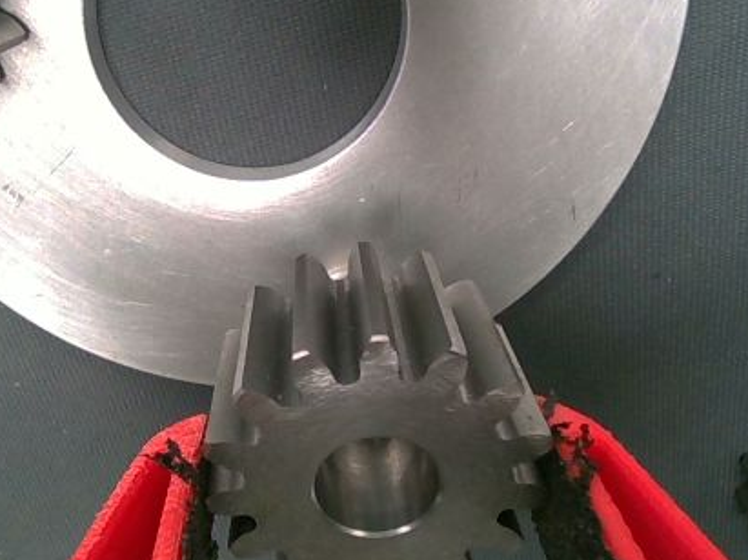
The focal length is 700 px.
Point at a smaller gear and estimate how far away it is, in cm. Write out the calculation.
Pixel: (394, 462)
Opposite edges: (210, 503), (510, 353)
Apparent span = sqrt((510 - 210)^2 + (503 - 353)^2) = 335 px
Real span ≈ 3.9 cm
Distance = focal length * real span / apparent span = 700 * 3.9 / 335 = 8.1 cm
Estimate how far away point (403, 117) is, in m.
0.115
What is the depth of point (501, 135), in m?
0.116
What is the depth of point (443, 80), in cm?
11.3
